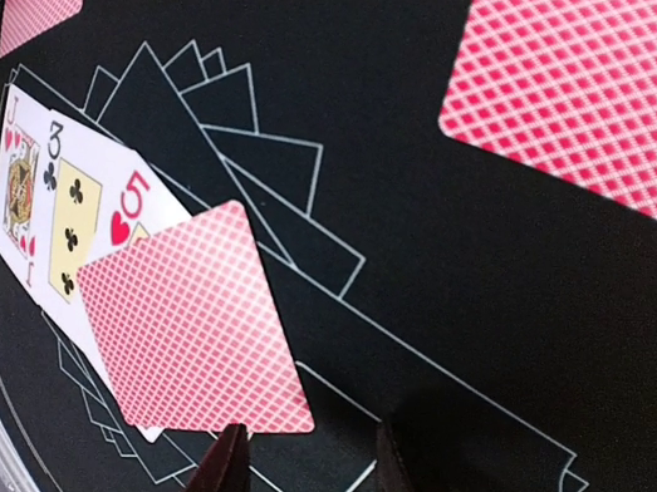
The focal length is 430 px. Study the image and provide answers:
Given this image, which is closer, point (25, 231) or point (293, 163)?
point (293, 163)

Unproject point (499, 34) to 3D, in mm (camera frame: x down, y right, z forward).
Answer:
(-40, 33, 72)

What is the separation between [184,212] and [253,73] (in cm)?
4.3

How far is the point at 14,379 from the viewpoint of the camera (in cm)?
20.7

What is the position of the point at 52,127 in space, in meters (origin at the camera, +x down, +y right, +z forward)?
(-0.046, -0.108, 0.142)

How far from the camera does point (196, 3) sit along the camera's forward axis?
102 mm

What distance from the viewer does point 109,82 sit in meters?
0.122

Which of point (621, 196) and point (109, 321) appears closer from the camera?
point (621, 196)

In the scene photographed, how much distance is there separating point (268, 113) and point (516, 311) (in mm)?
70

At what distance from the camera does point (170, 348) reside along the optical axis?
0.126m

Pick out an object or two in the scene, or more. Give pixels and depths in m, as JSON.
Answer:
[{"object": "face-down card", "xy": [194, 320], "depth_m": 0.119}]

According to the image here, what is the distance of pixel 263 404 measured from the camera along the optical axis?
0.113m

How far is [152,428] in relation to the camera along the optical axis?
0.141m

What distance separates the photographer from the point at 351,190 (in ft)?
0.301

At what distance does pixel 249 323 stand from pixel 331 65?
6.6cm

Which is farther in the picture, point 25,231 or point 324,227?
point 25,231

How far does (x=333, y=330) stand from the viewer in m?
0.100

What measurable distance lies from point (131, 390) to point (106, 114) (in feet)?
0.321
